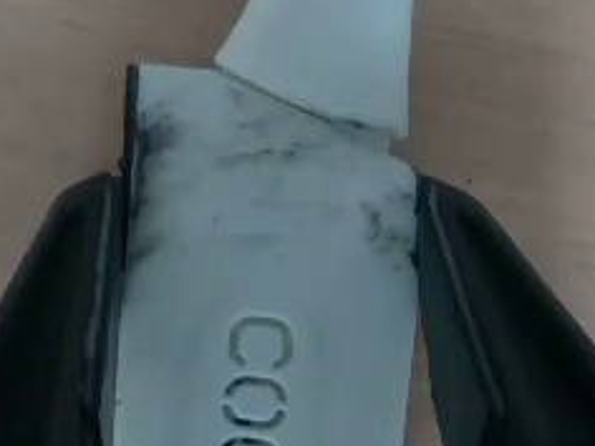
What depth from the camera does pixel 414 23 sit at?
0.148m

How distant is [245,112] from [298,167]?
1.2 centimetres

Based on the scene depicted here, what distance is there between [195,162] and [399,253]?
0.034 m

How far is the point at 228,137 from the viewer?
12.8 cm

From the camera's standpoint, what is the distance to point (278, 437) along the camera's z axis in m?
0.122

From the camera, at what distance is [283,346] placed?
4.92 inches

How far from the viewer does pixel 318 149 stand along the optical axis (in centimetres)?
12.9

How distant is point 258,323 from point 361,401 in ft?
0.063

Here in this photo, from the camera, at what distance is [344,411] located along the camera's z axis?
0.124 metres

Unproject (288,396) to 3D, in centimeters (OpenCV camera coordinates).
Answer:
(-0.2, 2.6, 12.3)

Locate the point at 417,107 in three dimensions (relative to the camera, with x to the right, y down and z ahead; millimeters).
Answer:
(20, -20, 147)

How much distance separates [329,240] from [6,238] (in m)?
0.054

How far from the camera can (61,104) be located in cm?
13.7

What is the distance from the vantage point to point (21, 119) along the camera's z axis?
13.6 centimetres

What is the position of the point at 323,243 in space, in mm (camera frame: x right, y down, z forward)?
(4, 3, 128)

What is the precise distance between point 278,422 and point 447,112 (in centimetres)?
6.2

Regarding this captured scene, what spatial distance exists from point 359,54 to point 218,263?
0.039 meters

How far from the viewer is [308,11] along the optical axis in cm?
13.0
